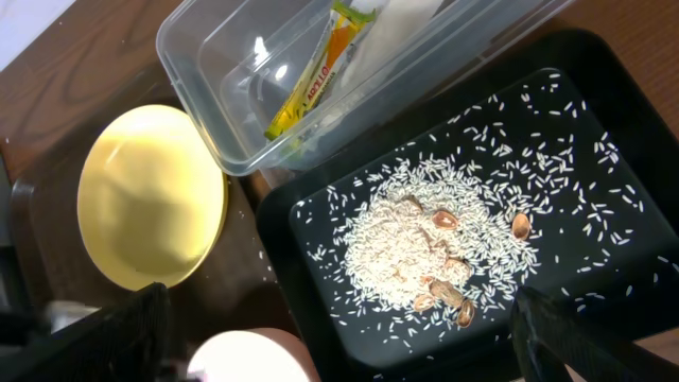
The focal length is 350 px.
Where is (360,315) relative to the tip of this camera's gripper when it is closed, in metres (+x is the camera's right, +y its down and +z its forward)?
(0.020, 0.069, 0.189)

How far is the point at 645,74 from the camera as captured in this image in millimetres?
233

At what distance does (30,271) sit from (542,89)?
1.824ft

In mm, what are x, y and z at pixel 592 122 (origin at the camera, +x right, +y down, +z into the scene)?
(180, -47, 240)

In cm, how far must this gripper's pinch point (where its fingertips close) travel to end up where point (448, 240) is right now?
19.0

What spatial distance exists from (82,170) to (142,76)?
131 millimetres

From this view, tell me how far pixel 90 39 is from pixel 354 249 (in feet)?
1.31

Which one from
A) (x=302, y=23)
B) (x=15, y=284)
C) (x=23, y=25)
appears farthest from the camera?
(x=23, y=25)

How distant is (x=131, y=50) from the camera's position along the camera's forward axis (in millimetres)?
383

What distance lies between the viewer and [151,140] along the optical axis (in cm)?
36.2

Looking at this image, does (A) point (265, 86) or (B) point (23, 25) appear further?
(B) point (23, 25)

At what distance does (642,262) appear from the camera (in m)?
0.23

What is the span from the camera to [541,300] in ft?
0.27

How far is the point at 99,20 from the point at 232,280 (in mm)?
347

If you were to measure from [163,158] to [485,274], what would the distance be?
0.32m

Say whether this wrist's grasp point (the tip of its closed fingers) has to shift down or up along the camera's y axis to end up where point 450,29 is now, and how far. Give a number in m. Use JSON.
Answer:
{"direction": "up", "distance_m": 0.127}

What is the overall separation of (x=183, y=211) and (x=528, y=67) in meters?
0.33

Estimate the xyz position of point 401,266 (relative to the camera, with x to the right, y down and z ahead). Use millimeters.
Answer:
(52, 62, 274)

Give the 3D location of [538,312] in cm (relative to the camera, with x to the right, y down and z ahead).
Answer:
(4.8, 3.0, 8.2)

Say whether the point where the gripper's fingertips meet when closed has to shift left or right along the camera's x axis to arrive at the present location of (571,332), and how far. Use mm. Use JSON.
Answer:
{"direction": "right", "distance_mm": 49}

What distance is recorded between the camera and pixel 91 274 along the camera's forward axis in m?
0.38

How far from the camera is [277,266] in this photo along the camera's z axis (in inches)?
11.43

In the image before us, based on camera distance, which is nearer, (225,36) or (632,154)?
(632,154)

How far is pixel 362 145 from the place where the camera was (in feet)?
0.93

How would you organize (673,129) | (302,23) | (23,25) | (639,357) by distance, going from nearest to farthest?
(639,357)
(673,129)
(302,23)
(23,25)

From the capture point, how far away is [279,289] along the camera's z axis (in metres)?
0.31

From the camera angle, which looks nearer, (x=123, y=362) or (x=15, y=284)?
(x=123, y=362)
